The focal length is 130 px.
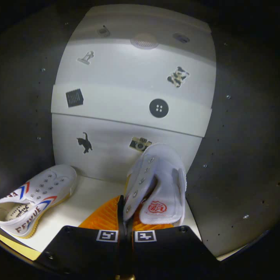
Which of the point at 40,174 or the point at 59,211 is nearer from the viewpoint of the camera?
the point at 59,211

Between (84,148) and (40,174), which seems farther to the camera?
(84,148)

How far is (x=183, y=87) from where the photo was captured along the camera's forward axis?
223 millimetres

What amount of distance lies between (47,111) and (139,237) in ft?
0.938

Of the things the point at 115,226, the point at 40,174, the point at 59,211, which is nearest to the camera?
the point at 115,226

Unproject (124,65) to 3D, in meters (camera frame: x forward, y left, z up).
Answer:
(0.206, 0.026, 0.167)

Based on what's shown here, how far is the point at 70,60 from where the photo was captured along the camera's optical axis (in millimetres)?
191

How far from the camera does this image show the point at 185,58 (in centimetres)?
20.1

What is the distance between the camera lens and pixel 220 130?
20.3 centimetres

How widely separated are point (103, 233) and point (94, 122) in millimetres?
226

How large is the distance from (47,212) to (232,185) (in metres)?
0.302

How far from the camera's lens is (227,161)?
168mm

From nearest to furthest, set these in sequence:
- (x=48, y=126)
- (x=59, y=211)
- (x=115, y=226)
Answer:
1. (x=115, y=226)
2. (x=59, y=211)
3. (x=48, y=126)

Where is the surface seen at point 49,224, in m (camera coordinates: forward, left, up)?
(0.115, 0.137, -0.151)

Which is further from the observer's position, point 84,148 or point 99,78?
point 84,148

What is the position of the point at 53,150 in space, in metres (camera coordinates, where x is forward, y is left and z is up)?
(0.263, 0.215, -0.030)

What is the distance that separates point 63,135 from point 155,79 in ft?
0.784

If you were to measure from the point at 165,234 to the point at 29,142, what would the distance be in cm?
25.3

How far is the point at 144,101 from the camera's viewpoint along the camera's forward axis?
0.757 ft

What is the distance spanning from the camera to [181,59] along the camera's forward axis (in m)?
0.203

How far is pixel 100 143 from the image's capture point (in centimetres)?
25.8

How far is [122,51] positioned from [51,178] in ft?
1.064

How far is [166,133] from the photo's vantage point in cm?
25.4
